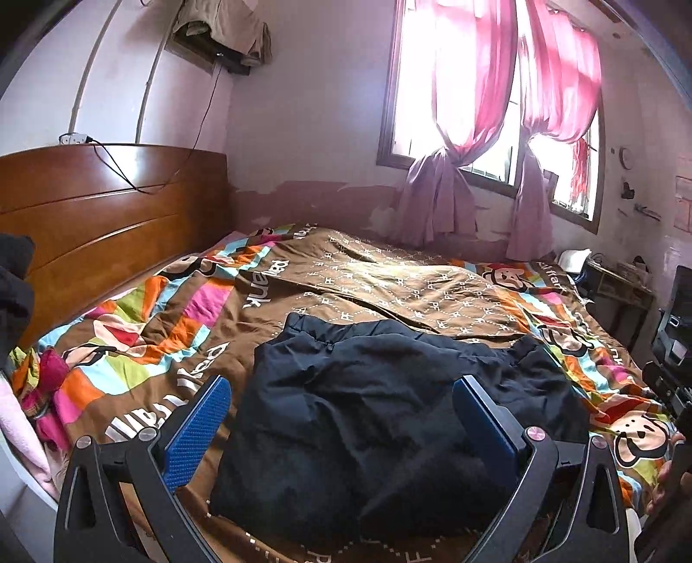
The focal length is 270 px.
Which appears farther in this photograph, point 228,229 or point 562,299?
point 228,229

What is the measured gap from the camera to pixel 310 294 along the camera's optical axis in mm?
666

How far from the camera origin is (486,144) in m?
1.171

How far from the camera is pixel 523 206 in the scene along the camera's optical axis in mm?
1284

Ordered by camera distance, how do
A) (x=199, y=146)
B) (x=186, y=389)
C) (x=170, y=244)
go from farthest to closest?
(x=199, y=146), (x=170, y=244), (x=186, y=389)

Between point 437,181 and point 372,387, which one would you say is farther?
point 437,181

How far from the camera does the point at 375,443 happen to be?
0.232 meters

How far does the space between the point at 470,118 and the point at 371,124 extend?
567 millimetres

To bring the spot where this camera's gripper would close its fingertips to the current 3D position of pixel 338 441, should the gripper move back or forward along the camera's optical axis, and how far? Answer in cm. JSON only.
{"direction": "forward", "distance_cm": 10.4}

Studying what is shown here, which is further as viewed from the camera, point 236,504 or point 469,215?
point 469,215

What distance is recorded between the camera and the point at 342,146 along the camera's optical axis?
131.2 centimetres

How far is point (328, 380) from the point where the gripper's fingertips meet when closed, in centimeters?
17.2

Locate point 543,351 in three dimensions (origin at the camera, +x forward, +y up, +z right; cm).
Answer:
(36.6, -8.9, 35.3)

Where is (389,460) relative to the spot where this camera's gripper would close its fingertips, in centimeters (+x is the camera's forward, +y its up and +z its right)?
(8.7, -11.5, 4.4)

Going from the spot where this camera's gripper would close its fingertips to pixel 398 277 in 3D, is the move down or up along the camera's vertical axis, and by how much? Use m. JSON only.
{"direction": "up", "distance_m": 0.108}

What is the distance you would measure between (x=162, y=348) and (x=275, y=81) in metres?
1.565

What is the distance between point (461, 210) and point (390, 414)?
1.389 metres

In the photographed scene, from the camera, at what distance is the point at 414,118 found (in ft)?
3.999

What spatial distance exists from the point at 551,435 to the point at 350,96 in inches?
64.55

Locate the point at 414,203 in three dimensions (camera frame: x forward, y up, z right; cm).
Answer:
(132.1, 51.5, 38.5)

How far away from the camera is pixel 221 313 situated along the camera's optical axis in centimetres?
61.7

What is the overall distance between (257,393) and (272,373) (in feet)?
0.108

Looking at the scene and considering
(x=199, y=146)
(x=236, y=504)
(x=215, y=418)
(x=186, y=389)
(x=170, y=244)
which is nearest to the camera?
(x=215, y=418)

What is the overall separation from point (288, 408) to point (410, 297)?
576 mm

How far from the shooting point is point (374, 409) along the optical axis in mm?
258

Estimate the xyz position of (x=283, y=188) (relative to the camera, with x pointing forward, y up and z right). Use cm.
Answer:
(142.3, 64.6, -33.4)

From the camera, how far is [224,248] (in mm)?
1027
